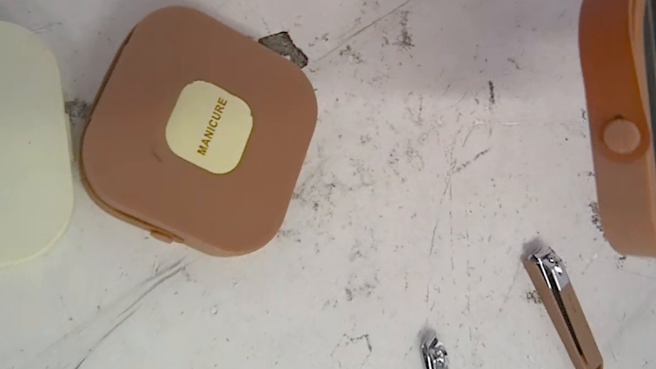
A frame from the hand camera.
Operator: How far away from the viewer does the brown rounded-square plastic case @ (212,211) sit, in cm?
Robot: The camera is 28.9 centimetres from the brown rounded-square plastic case @ (212,211).
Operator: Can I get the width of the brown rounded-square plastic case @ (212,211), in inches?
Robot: About 4.2 inches, judging by the image.
